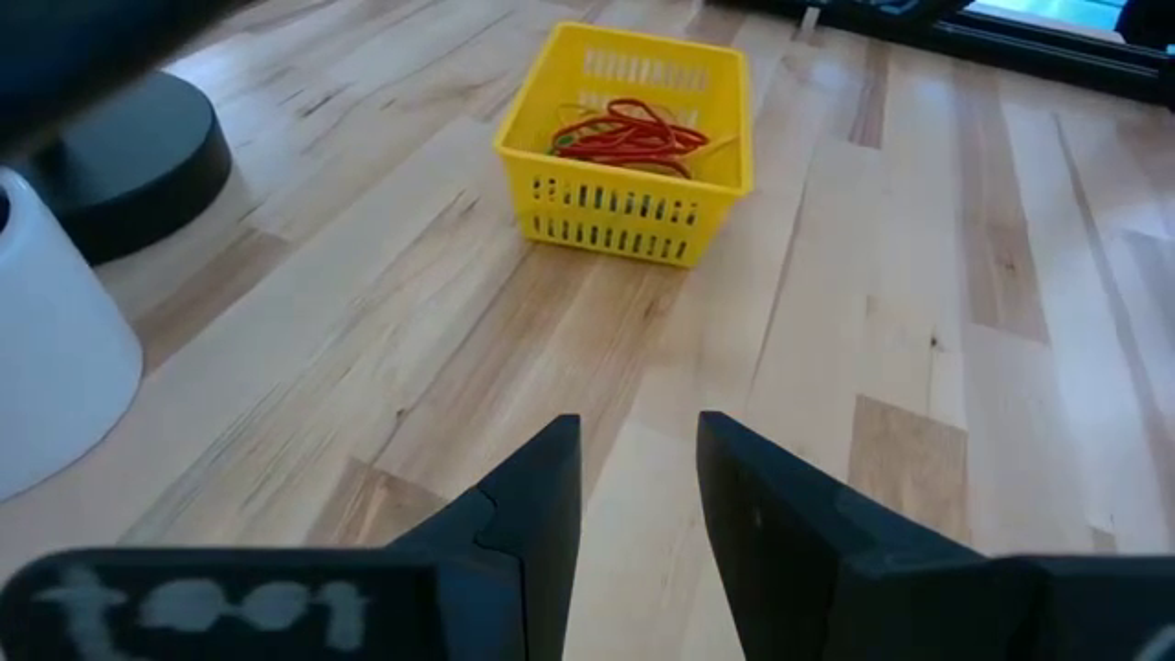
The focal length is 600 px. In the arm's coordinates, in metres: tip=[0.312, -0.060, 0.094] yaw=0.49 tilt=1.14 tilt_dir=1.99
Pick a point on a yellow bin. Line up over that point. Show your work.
Yellow bin: pixel (637, 213)
Spot straight below the gripper: (576, 633)
Error right in the image ~ 0.020 m
Error up in the image ~ 0.167 m
Image right, in the arm's axes = (cos(yaw), sin(yaw)) = (cos(0.49), sin(0.49)) = (0.882, 0.471)
Image up, in the arm's axes = (-sin(yaw), cos(yaw)) = (-0.471, 0.882)
Move = error right * image right + error up * image up = 0.020 * (0.882, 0.471) + 0.167 * (-0.471, 0.882) = (-0.061, 0.157) m
Goal = tip + move = (0.312, -0.060) + (-0.061, 0.157) = (0.251, 0.097) m
Distance to move = sqrt((-0.061)**2 + 0.157**2) = 0.168 m
Lined up before the move (within 0.02 m)? 0.168 >= 0.02, so no
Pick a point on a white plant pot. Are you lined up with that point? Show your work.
White plant pot: pixel (70, 351)
Spot straight below the gripper: (576, 633)
Error right in the image ~ -0.171 m
Error up in the image ~ 0.068 m
Image right, in the arm's axes = (cos(yaw), sin(yaw)) = (cos(0.49), sin(0.49)) = (0.882, 0.471)
Image up, in the arm's axes = (-sin(yaw), cos(yaw)) = (-0.471, 0.882)
Move = error right * image right + error up * image up = -0.171 * (0.882, 0.471) + 0.068 * (-0.471, 0.882) = (-0.183, -0.021) m
Goal = tip + move = (0.312, -0.060) + (-0.183, -0.021) = (0.129, -0.081) m
Distance to move = sqrt((-0.183)**2 + (-0.021)**2) = 0.184 m
Lined up (within 0.02 m)? 0.184 >= 0.02, so no
